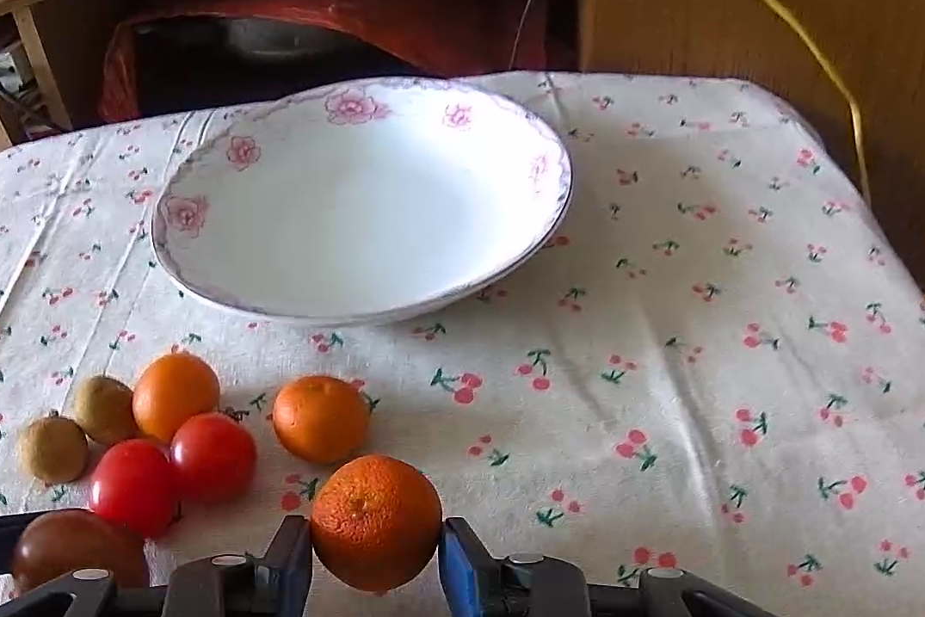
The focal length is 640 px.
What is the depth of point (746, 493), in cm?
17.8
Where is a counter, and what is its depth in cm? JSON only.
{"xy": [721, 304], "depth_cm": 22.9}
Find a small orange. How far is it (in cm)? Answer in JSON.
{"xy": [175, 397], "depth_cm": 21.1}
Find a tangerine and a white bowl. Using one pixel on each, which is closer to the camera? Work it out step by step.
Tangerine: pixel (374, 520), depth ≈ 13.2 cm
White bowl: pixel (197, 219), depth ≈ 27.9 cm
Compare the depths: 13.2 < 27.9
Answer: tangerine
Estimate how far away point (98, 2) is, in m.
0.426
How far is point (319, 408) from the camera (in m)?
0.199
